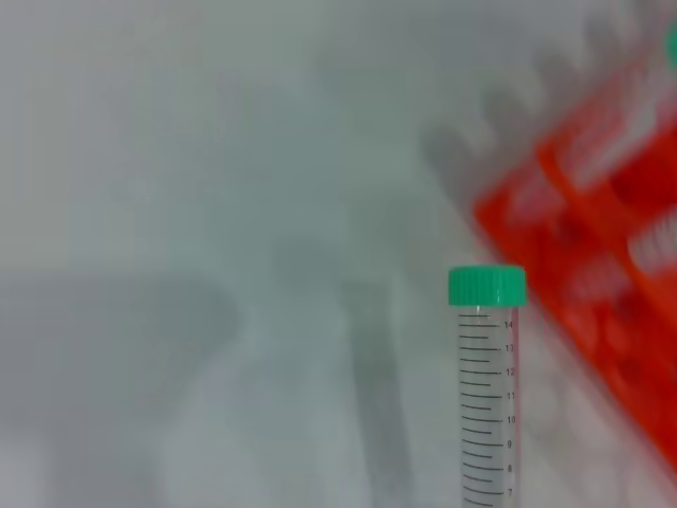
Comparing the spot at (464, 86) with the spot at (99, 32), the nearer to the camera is the spot at (99, 32).
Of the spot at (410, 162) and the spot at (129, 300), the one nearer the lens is the spot at (129, 300).
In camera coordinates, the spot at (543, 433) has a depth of 239 millimetres.
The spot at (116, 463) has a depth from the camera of 199 millimetres.
